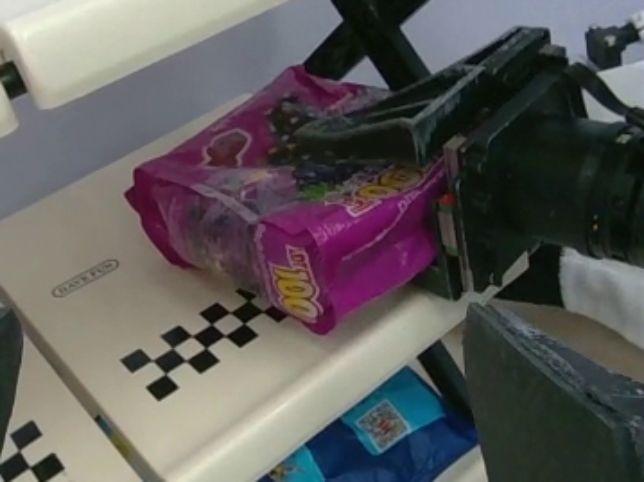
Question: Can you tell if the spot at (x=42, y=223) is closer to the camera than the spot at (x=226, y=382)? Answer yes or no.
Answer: No

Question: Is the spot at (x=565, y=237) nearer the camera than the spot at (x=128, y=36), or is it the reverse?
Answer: The spot at (x=128, y=36)

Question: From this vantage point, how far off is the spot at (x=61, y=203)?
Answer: 489 millimeters

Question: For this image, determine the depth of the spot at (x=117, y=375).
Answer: 374 millimeters

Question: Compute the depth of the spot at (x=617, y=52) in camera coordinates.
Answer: 418 millimeters

